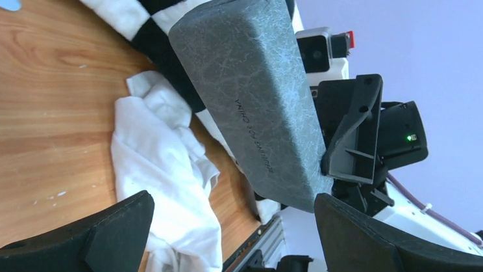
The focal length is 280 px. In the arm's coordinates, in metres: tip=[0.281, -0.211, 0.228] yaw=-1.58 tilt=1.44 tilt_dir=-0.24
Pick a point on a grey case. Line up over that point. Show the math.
Grey case: at (232, 37)
Where the gripper would land: (19, 225)
Gap right in the picture ≈ -0.038 m (measured parallel to the ground, though from here the point appears right of the landing spot)
Gap up in the picture ≈ 0.068 m
Picture right, in the arm's axes = (cos(yaw), sin(yaw)) = (cos(-1.58), sin(-1.58)) = (-0.009, -1.000)
Picture up, in the arm's axes = (-sin(yaw), cos(yaw)) = (1.000, -0.009)
Move = gap right * picture right + gap up * picture up = -0.038 * (-0.009, -1.000) + 0.068 * (1.000, -0.009) = (0.068, 0.037) m
Goal = tip + move = (0.281, -0.211) + (0.068, 0.037) = (0.349, -0.174) m
Length of the move = sqrt(0.068^2 + 0.037^2) = 0.077 m
Lined up before moving (within 0.02 m)? 0.077 >= 0.02, so no
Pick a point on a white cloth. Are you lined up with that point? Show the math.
White cloth: at (163, 165)
Where the gripper would land: (19, 225)
Gap right in the picture ≈ 0.104 m
Gap up in the picture ≈ 0.087 m
Picture right, in the arm's axes = (cos(yaw), sin(yaw)) = (cos(-1.58), sin(-1.58)) = (-0.009, -1.000)
Picture up, in the arm's axes = (-sin(yaw), cos(yaw)) = (1.000, -0.009)
Move = gap right * picture right + gap up * picture up = 0.104 * (-0.009, -1.000) + 0.087 * (1.000, -0.009) = (0.086, -0.105) m
Goal = tip + move = (0.281, -0.211) + (0.086, -0.105) = (0.367, -0.316) m
Length of the move = sqrt(0.086^2 + (-0.105)^2) = 0.136 m
Lined up (within 0.02 m)? 0.136 >= 0.02, so no
